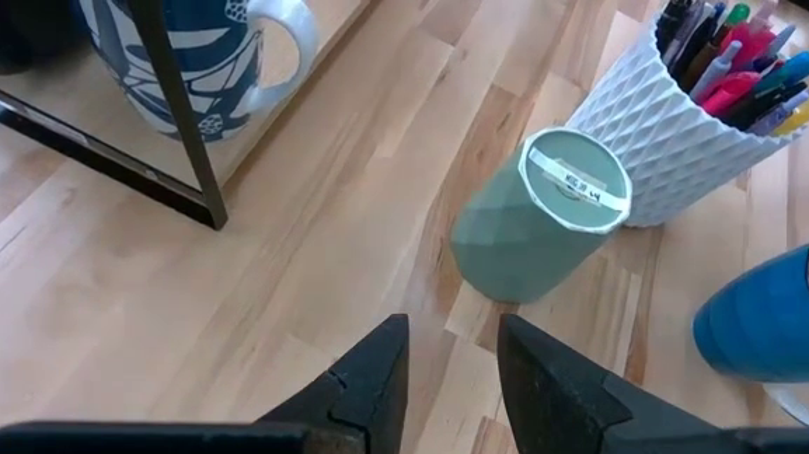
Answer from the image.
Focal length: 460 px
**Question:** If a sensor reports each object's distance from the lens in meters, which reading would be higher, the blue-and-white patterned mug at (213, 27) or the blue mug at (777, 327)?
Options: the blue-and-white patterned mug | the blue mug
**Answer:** the blue mug

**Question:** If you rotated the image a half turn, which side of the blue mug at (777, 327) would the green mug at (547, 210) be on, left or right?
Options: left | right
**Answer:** right

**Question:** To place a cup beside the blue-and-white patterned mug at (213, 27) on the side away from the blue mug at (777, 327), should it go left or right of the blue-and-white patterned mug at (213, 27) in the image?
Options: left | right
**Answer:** left

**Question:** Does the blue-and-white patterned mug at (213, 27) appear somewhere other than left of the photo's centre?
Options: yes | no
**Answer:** no

